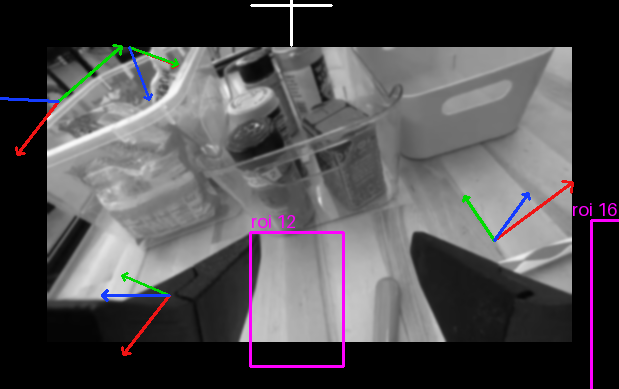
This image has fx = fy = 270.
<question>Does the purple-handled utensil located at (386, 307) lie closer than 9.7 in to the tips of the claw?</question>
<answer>Yep.</answer>
